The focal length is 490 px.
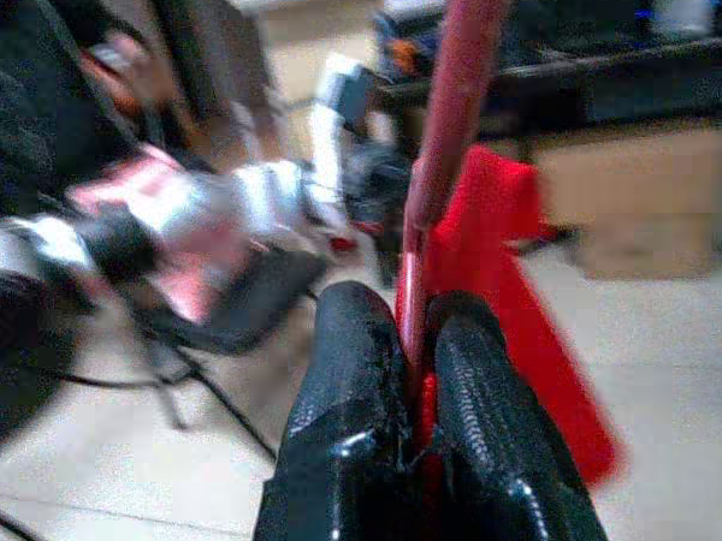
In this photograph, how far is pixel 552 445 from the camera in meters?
0.061

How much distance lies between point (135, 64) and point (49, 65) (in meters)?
0.156

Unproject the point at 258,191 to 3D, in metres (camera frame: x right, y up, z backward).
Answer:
(-0.089, 0.069, -0.420)

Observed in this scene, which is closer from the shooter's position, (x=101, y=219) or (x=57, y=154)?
(x=101, y=219)

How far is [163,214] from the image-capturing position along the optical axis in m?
0.376

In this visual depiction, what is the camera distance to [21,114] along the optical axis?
937mm

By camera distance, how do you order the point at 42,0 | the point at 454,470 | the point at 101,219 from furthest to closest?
the point at 42,0, the point at 101,219, the point at 454,470

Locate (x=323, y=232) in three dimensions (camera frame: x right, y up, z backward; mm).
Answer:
(-35, 35, -445)

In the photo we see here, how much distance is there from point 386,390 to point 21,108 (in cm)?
114.5

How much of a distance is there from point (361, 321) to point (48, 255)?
0.334 metres

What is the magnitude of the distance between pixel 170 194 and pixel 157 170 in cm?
59.3

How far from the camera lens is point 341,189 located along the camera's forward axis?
398 millimetres

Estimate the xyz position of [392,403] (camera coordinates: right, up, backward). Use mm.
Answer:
(4, -17, -63)

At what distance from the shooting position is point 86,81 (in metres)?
0.966

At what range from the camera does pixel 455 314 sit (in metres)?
0.081

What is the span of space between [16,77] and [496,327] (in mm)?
1160

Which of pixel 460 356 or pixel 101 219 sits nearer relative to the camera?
pixel 460 356

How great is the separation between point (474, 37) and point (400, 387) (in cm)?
4.7

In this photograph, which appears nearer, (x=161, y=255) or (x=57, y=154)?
(x=161, y=255)

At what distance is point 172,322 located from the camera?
1.107 metres

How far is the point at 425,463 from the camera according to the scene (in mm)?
63

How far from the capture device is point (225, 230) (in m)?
0.412

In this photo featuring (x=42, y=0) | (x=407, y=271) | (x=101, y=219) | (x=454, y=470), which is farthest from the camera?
(x=42, y=0)
